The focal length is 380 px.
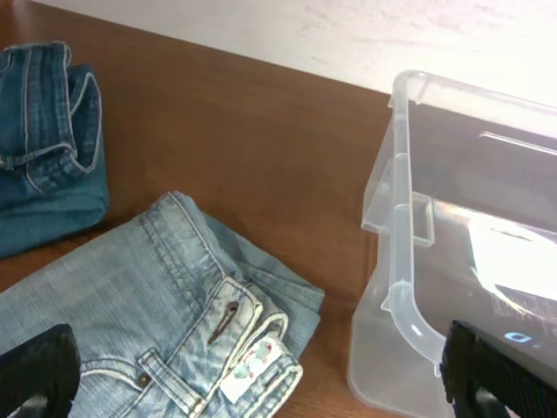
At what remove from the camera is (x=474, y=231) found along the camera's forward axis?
415 mm

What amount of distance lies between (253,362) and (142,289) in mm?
97

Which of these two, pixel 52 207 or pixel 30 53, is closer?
pixel 52 207

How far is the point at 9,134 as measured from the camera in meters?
0.325

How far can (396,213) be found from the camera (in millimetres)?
228

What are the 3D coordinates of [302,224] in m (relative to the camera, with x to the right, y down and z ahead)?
(0.024, 0.016, 0.386)

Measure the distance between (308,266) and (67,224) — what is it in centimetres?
21.4

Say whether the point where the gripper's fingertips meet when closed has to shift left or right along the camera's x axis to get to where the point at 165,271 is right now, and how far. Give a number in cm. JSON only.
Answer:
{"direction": "left", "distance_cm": 7.9}

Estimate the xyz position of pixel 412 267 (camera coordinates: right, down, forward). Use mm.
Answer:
(67, 30, 193)

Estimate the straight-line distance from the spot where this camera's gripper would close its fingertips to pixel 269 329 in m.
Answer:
0.163

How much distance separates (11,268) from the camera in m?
0.294

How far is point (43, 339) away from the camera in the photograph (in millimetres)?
80

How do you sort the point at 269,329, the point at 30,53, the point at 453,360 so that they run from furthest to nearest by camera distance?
the point at 30,53
the point at 269,329
the point at 453,360

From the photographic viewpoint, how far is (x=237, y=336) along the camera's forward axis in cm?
23.0

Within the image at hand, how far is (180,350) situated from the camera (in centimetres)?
24.1

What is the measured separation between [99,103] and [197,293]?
0.245m

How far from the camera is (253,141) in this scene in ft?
1.510

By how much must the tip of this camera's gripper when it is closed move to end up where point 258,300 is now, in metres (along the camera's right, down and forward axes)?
(-0.009, 0.027, 0.156)

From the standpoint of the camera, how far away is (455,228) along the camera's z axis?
0.414m

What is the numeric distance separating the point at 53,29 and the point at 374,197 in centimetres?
54.1

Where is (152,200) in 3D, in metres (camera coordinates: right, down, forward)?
(-0.126, -0.009, 0.372)

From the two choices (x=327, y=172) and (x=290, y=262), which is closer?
(x=290, y=262)

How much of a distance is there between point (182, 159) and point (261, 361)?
0.850 ft

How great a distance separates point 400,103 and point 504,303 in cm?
21.3

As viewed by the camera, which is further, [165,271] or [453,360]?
[165,271]

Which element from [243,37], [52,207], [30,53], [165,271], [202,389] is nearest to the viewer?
[202,389]

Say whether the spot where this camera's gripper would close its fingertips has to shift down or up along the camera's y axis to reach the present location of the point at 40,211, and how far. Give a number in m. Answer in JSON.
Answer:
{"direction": "up", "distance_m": 0.031}
